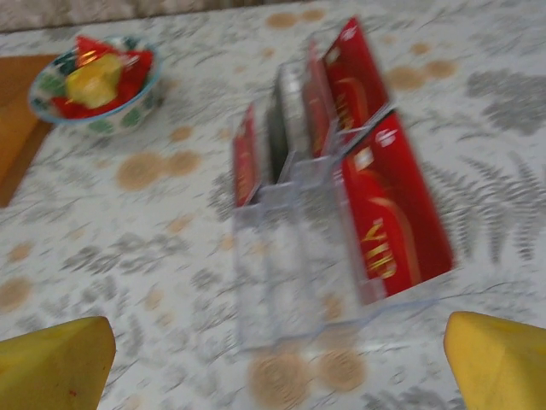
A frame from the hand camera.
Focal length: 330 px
which is nearer, the credit cards at 392,213 or the spot at 69,66 the credit cards at 392,213
which is nearer, the spot at 78,155 or the spot at 334,220 the spot at 334,220
which is nearer, the spot at 426,192 or the spot at 192,133 the spot at 426,192
Straight-line distance, the credit cards at 392,213 to the spot at 334,220? (Unit: mm) 108 mm
Estimate depth: the spot at 236,204. (Unit: mm) 268 mm
distance from camera to the spot at 36,249? (Unit: mm) 282 mm
Please give distance of the spot at 236,204 from the spot at 426,192. (Unit: mm) 156 mm
